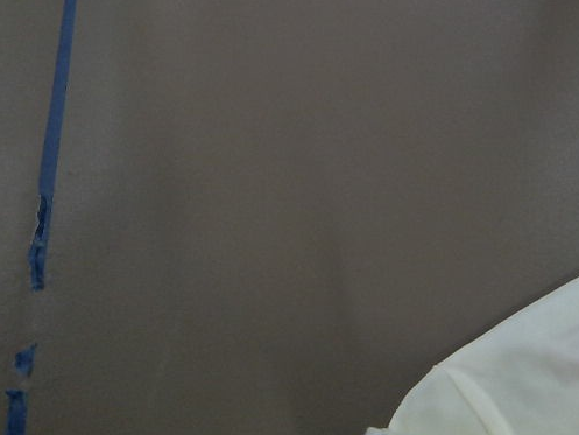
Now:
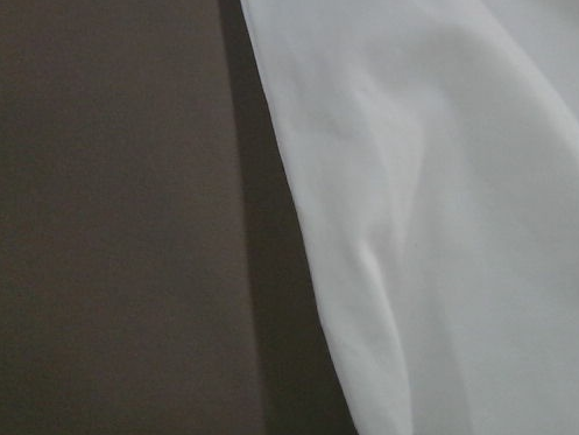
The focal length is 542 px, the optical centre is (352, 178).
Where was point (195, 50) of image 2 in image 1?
out of view
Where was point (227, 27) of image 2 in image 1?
out of view
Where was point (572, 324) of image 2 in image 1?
out of view
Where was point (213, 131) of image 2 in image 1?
out of view
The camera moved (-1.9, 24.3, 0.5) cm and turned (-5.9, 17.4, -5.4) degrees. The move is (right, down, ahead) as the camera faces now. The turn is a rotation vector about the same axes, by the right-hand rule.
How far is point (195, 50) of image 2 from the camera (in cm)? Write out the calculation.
In image 1: out of view, so can't triangulate
Depth by eye: about 18.9 cm
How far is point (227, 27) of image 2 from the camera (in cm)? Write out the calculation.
In image 1: out of view, so can't triangulate
Depth by eye: about 19.5 cm
